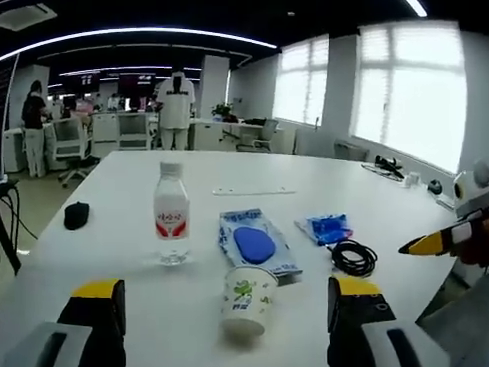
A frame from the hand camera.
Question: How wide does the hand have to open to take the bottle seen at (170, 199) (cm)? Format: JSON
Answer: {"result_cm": 5.0}

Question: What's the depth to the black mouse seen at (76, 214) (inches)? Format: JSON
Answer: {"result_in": 15.2}

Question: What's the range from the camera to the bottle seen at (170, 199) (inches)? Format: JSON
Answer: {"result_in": 11.4}

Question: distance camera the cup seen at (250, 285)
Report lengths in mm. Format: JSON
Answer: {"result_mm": 239}

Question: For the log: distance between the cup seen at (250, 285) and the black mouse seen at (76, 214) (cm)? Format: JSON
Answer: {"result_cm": 40.2}

